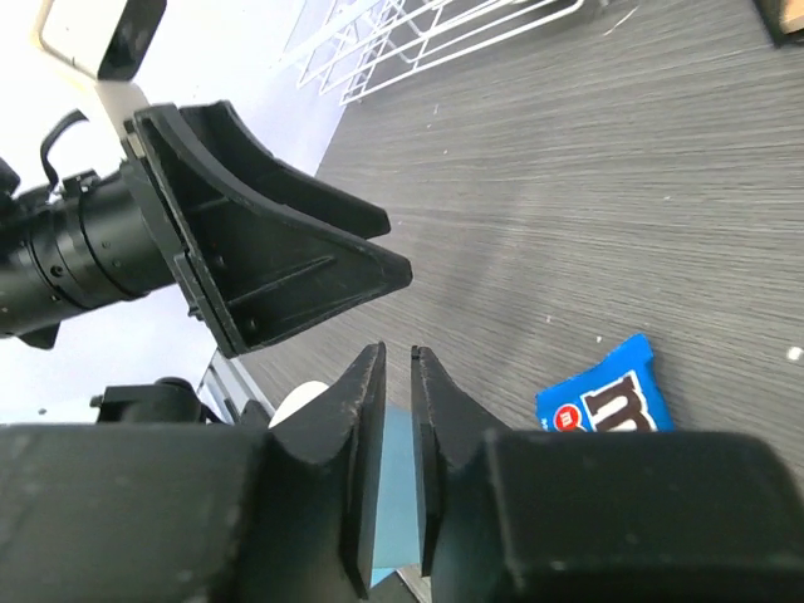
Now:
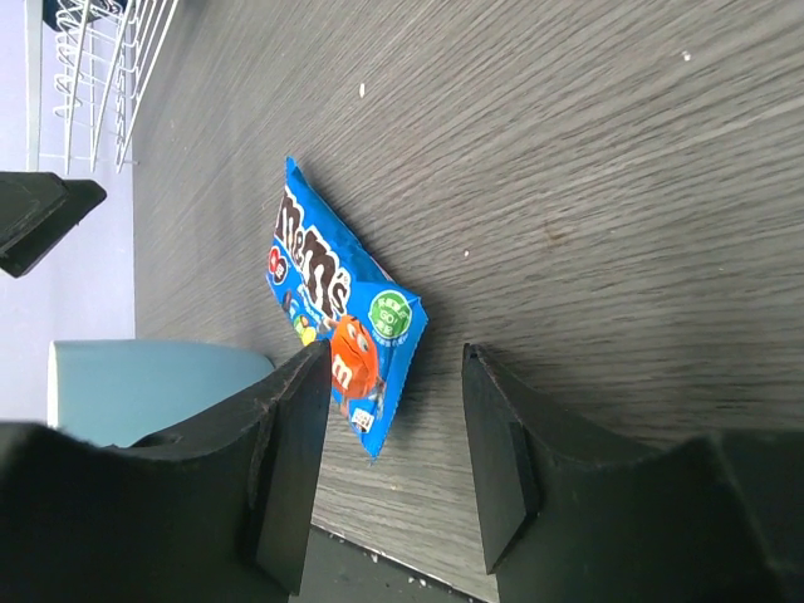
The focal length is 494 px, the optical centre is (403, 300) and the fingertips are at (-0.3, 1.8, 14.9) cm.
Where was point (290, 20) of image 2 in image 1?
[701, 174]
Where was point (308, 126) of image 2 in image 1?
[672, 307]
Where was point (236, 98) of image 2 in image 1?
[557, 174]
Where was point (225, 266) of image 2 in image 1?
[452, 320]
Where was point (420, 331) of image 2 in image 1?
out of view
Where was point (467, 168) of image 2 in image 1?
out of view
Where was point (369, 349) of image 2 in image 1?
out of view
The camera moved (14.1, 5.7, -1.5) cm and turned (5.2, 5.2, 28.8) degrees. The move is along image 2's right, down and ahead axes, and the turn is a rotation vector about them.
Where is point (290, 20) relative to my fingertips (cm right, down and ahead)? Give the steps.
Match in image 1: (701, 174)
Lens distortion: small
With the camera's turn undone = (701, 174) rotated by (-5.2, -5.2, -28.8) degrees = (559, 116)
Disparity in x = 559 - 290 = 269 px
Pixels from centre = 559 - 403 = 156 px
Depth = (focal length · move right - pixels from centre · move ahead) / disparity = (494 · 14.1 - 156 · (-1.5)) / 269 = (6965.4 - (-234)) / 269 = 7199.4 / 269 = 26.8 cm
Right of the camera ≈ -6.2 cm
Down from the camera ≈ -15.4 cm
Offset = (right, down, depth) - fingertips = (-6.2, -15.4, 26.8) - (-0.3, 1.8, 14.9) = (-5.9, -17.2, 11.9) cm
Between the fingers? no
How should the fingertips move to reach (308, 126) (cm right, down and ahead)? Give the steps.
Match in image 1: (672, 307)
Lens distortion: small
With the camera's turn undone = (672, 307) rotated by (-5.2, -5.2, -28.8) degrees = (599, 235)
Disparity in x = 599 - 308 = 291 px
Pixels from centre = 599 - 403 = 196 px
Depth = (focal length · move right - pixels from centre · move ahead) / disparity = (494 · 14.1 - 196 · (-1.5)) / 291 = (6965.4 - (-294)) / 291 = 7259.4 / 291 = 24.9 cm
Right of the camera = (x - centre x) · depth / focal length = (308 - 403) · 24.9 / 494 = -4.8 cm
Down from the camera = (y - centre y) · depth / focal length = (126 - 300) · 24.9 / 494 = -8.8 cm
Offset = (right, down, depth) - fingertips = (-4.8, -8.8, 24.9) - (-0.3, 1.8, 14.9) = (-4.5, -10.6, 10.0) cm
Between the fingers? no
